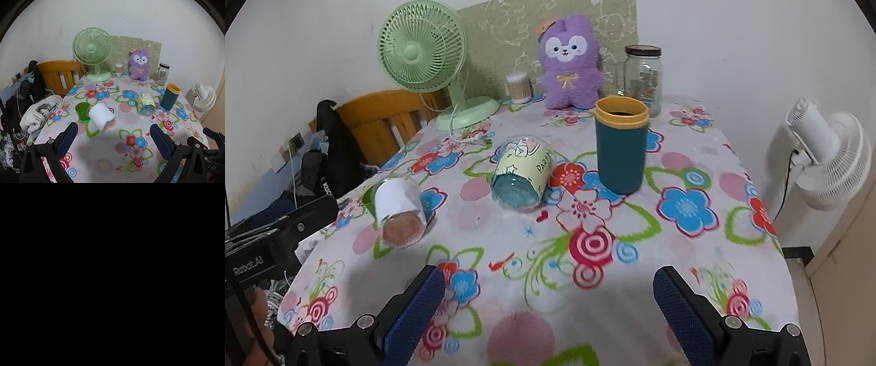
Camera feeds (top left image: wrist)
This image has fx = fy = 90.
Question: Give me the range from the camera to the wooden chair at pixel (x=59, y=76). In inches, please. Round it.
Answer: 28 in.

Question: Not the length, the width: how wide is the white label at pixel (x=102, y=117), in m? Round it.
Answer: 0.06 m.

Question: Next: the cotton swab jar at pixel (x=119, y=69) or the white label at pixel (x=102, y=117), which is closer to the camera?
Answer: The white label.

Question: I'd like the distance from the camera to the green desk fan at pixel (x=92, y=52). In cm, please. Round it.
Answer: 39 cm.

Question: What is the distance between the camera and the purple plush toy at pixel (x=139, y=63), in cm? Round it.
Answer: 51 cm.

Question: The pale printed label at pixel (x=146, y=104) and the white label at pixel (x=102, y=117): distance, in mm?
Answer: 155 mm.

